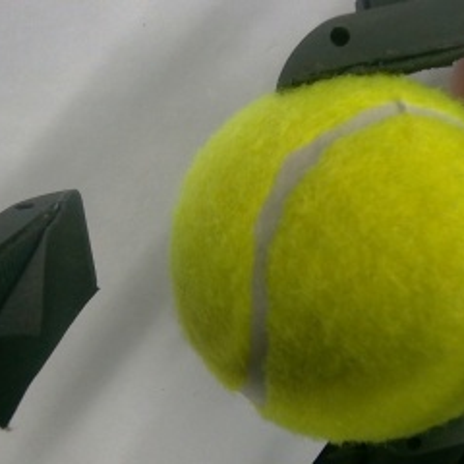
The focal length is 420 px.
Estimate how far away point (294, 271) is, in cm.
5.2
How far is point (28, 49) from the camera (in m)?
0.130
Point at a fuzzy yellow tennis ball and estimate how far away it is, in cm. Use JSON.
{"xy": [358, 248], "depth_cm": 5.0}
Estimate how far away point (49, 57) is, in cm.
13.2
